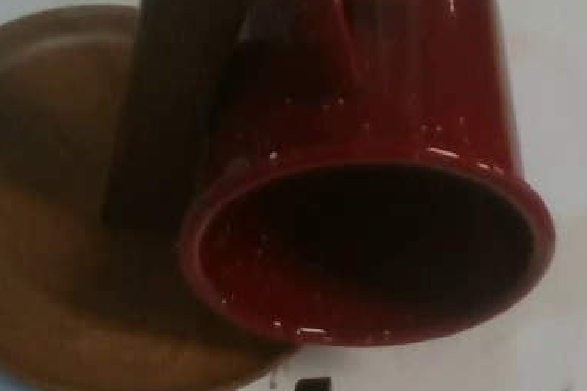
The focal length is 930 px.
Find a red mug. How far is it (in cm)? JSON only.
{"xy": [366, 210], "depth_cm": 30.4}
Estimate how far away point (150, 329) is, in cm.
29.6
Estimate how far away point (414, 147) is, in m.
0.21
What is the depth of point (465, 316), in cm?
27.2
